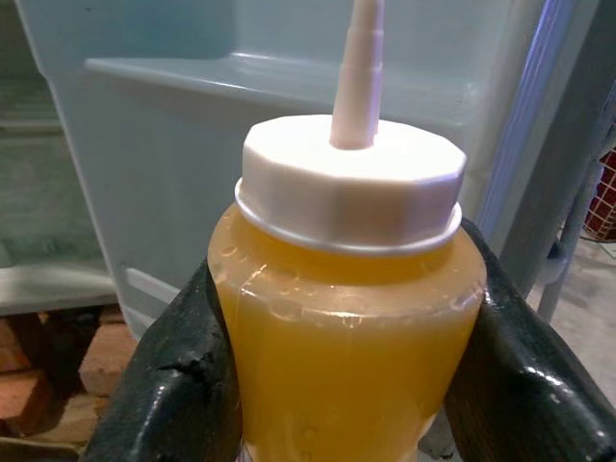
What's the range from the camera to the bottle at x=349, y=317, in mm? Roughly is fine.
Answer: 54
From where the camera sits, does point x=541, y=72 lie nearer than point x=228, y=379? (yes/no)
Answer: No.
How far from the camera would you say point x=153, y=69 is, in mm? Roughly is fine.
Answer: 282
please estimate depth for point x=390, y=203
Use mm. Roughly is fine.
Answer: 55
